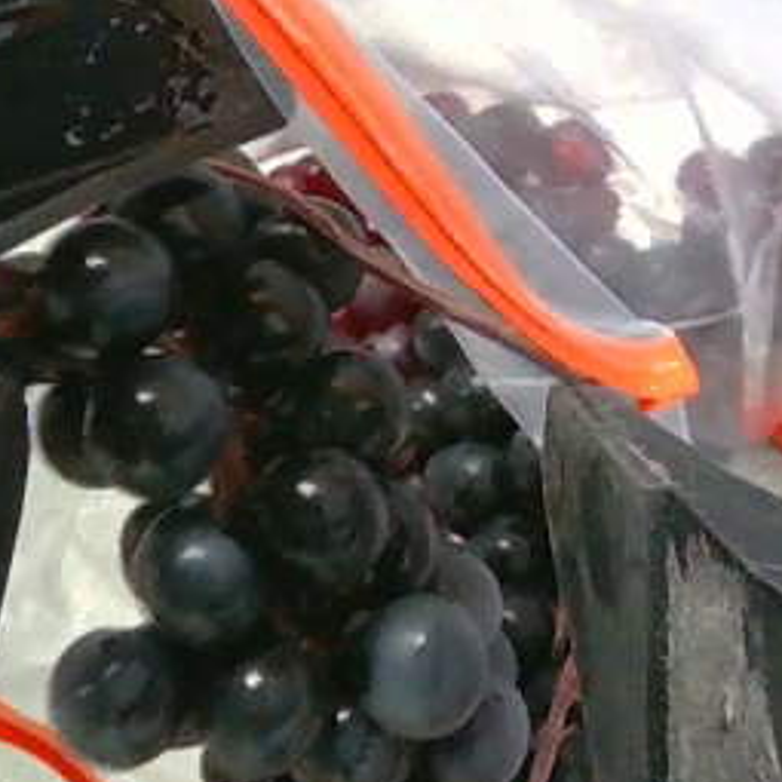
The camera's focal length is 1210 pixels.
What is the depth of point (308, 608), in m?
0.157
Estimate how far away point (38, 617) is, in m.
0.367
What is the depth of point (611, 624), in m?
0.113
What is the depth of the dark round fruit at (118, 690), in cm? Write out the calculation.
True size ≈ 1.7 cm
Opposite edges: (118, 630), (118, 768)
Size in the image = 768 − 630 = 138 px
Distance from the camera = focal length × true size / size in the image = 1210 × 1.7 / 138 = 14.9 cm
